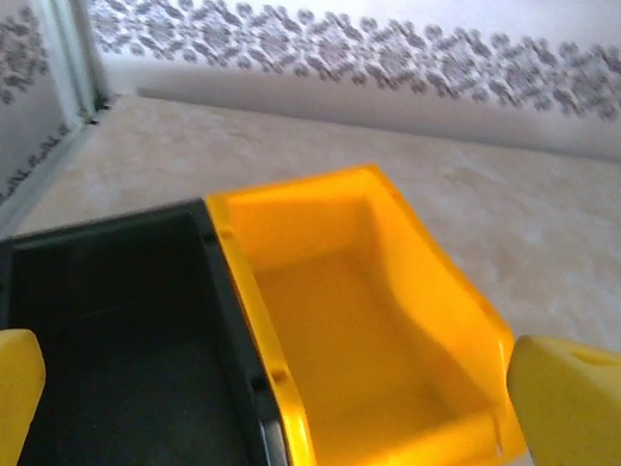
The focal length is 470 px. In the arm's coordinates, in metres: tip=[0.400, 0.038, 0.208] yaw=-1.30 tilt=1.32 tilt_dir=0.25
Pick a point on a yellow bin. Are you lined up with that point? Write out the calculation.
Yellow bin: at (383, 349)
Spot straight below the gripper: below the picture
Gap right in the picture ≈ 0.084 m
Gap up in the picture ≈ 0.114 m
Picture right, in the arm's axes = (cos(yaw), sin(yaw)) = (cos(-1.30), sin(-1.30)) = (0.267, -0.964)
Picture up, in the arm's axes = (-sin(yaw), cos(yaw)) = (0.964, 0.267)
Move = gap right · picture right + gap up · picture up = 0.084 · (0.267, -0.964) + 0.114 · (0.964, 0.267) = (0.132, -0.051) m
New position = tip + move = (0.400, 0.038) + (0.132, -0.051) = (0.532, -0.013) m
Length of the move = √(0.132² + (-0.051)²) = 0.142 m
Lined up (within 0.02 m)? 0.142 ≥ 0.02, so no
